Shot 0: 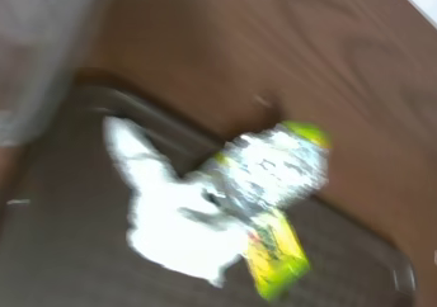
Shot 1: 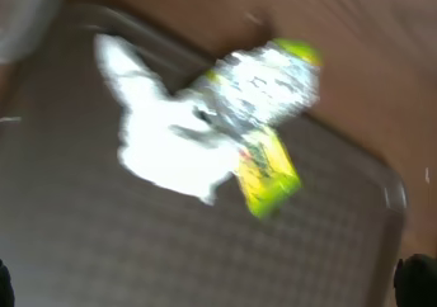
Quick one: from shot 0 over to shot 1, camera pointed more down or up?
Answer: down
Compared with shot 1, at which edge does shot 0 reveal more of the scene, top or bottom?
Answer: top
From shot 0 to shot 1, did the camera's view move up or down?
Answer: down
